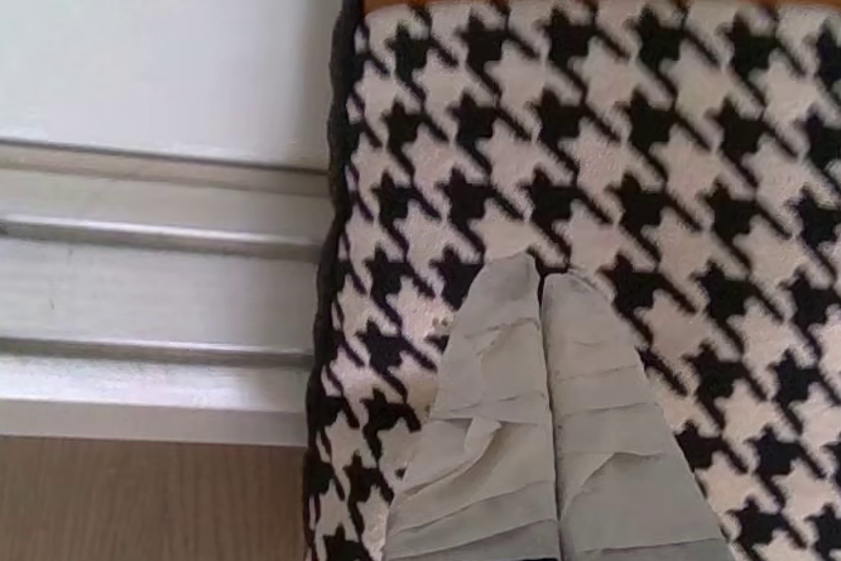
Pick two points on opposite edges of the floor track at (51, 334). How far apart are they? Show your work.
Real span: about 10.3 cm
Edges: (46, 435), (62, 150)
Span in the image = sqrt((62 - 46)^2 + (435 - 150)^2) = 285 px
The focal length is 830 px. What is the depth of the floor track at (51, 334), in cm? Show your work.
Depth = focal length * real span / span in the image = 830 * 10.3 / 285 = 30.0 cm
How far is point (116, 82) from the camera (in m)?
0.282
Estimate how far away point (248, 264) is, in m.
0.299
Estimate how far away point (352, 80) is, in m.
0.237
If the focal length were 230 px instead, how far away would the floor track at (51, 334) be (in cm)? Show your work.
Depth = focal length * real span / span in the image = 230 * 10.3 / 285 = 8.3 cm
